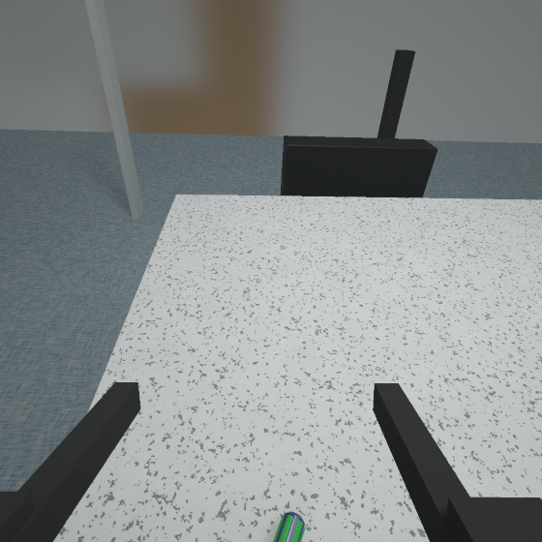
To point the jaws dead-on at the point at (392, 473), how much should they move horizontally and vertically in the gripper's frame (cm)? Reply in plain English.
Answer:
Go 13.2 cm to the right and 22.1 cm down.
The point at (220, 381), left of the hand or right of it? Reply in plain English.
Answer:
Left.
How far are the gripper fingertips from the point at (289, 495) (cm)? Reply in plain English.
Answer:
It's 29.3 cm.
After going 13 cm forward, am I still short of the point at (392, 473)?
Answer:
yes
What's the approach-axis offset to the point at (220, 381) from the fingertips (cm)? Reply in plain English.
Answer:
Estimated 30.4 cm.
